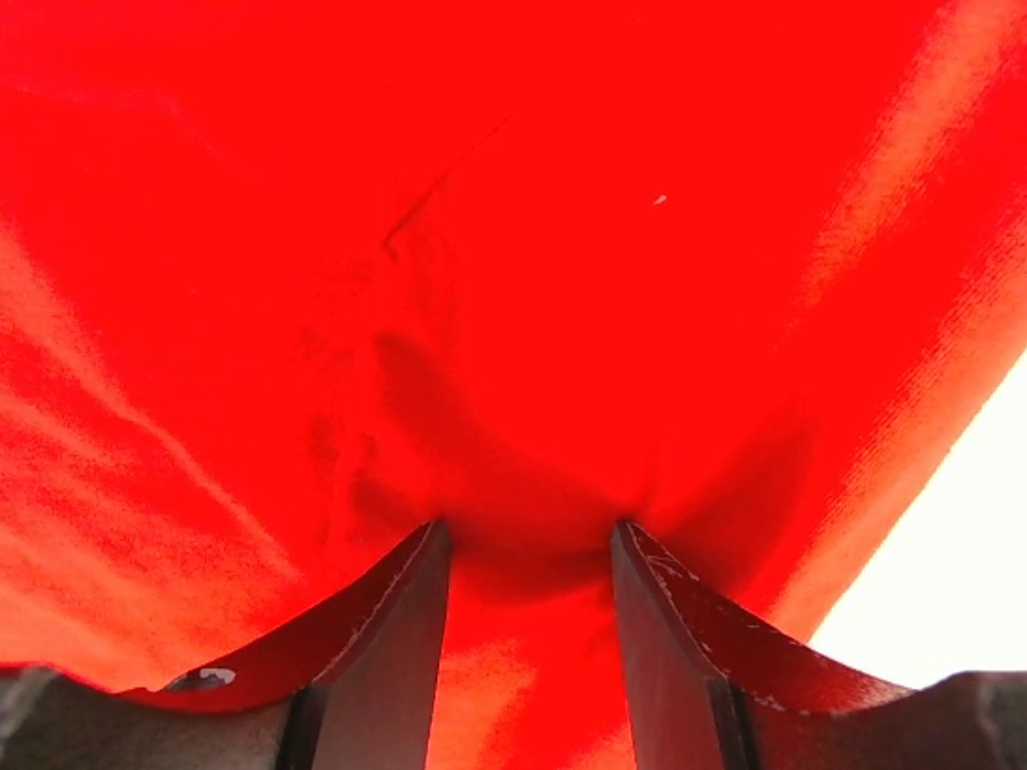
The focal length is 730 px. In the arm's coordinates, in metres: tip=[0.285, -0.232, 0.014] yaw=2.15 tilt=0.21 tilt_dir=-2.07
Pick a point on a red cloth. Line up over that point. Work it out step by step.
Red cloth: pixel (532, 275)
Going straight down, the gripper lands at: (520, 537)
Offset right in the picture ≈ 0.002 m
Offset up in the picture ≈ 0.056 m
Picture right, in the arm's axes = (cos(yaw), sin(yaw)) = (cos(2.15), sin(2.15)) = (-0.547, 0.837)
Picture up, in the arm's axes = (-sin(yaw), cos(yaw)) = (-0.837, -0.547)
Move = offset right × picture right + offset up × picture up = 0.002 × (-0.547, 0.837) + 0.056 × (-0.837, -0.547) = (-0.048, -0.029) m
Target = tip + move = (0.285, -0.232) + (-0.048, -0.029) = (0.237, -0.261) m
Length of the move = √((-0.048)² + (-0.029)²) = 0.056 m
Already lined up (within 0.02 m)? 0.056 ≥ 0.02, so no
